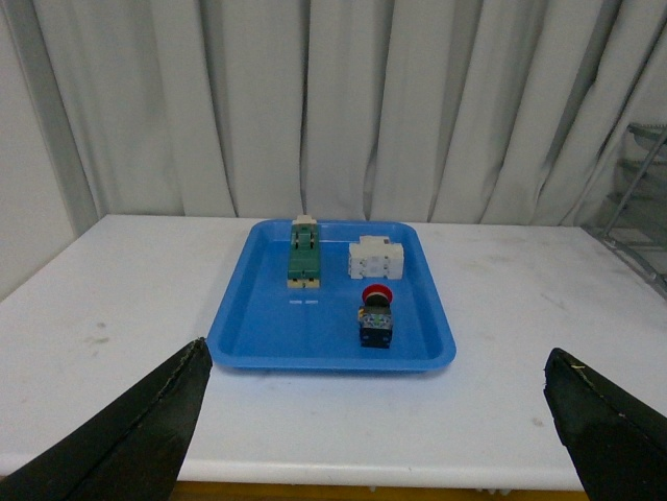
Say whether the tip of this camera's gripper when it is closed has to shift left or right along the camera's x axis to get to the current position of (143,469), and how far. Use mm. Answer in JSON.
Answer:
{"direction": "left", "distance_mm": 43}

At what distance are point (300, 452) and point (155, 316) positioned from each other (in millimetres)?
266

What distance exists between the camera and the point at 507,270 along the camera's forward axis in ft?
2.049

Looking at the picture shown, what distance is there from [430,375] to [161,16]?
579mm

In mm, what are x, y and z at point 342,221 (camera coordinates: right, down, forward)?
(15, -58, 689)

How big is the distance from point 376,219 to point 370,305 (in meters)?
0.282

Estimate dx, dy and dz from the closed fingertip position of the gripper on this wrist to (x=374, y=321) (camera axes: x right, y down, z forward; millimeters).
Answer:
(37, 51, 364)

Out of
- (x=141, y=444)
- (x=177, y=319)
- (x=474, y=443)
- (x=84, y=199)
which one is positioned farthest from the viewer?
(x=84, y=199)

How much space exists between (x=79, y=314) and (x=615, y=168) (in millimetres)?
831

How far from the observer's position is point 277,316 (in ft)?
1.713

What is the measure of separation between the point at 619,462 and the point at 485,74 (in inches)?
24.88

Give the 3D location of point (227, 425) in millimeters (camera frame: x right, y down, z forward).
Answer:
(-98, 156, 384)

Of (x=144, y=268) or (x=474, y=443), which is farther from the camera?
(x=144, y=268)

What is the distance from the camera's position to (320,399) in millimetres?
413

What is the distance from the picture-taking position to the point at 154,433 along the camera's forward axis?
0.076 metres

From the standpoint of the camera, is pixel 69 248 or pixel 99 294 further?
pixel 69 248

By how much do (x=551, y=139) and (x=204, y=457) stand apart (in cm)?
65.2

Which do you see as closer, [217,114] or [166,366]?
[166,366]

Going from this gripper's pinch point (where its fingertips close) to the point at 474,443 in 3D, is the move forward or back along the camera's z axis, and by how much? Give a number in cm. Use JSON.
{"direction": "forward", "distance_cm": 27.3}

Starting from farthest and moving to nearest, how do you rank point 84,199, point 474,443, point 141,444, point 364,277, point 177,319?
point 84,199 → point 364,277 → point 177,319 → point 474,443 → point 141,444

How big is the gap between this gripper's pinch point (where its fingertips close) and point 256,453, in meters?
0.307

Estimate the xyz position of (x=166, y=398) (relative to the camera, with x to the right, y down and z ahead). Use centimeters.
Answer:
(-3.2, 2.7, 7.9)

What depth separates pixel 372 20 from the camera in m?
0.559

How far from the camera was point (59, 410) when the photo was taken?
39.5 centimetres

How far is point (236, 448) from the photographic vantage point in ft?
1.195

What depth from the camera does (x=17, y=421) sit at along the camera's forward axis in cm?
38.4

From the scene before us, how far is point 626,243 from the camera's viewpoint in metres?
0.674
